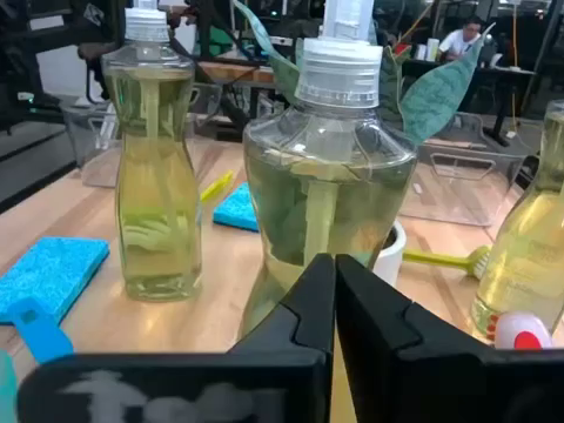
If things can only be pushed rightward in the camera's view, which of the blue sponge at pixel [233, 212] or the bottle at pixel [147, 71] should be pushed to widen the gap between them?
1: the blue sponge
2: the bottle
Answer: 1
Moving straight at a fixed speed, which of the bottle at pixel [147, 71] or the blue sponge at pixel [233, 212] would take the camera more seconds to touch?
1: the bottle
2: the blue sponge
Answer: 2
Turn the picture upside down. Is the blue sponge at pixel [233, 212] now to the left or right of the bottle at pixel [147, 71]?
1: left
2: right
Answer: 1
